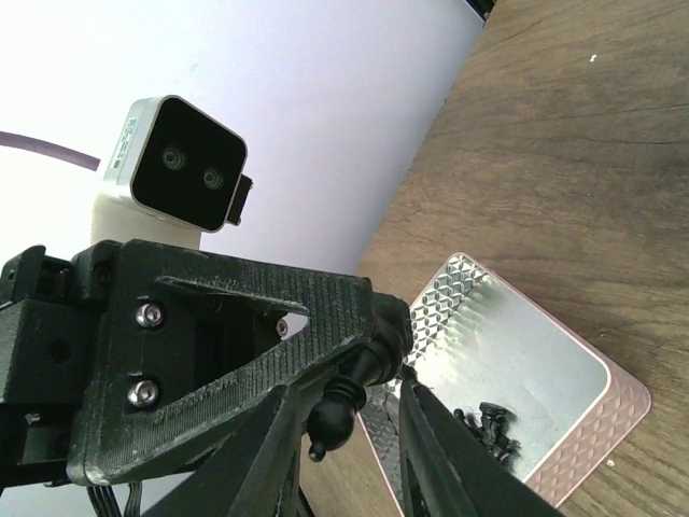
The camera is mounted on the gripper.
[request] Looking at this photo, what's the depth of pixel (50,279) in centimetres? No need to be exact. Write numbers in words.
[reply] twelve centimetres
[request] If I drew a straight line from pixel (50,279) to pixel (19,476), how long would it be in centimetres? No need to be exact. Write numbers in words.
[reply] five centimetres
[request] I'd like the distance from the camera to pixel (93,138). (Unit: centimetres) No need to be exact. Write numbers in words.
[reply] forty-eight centimetres
[request] What's the range from the camera to pixel (353,37) in centimetres? No need to be exact. Write numbers in words.
[reply] fifty-nine centimetres
[request] Pixel (312,159) is less than 100 centimetres from camera, true? True or false?
[reply] true
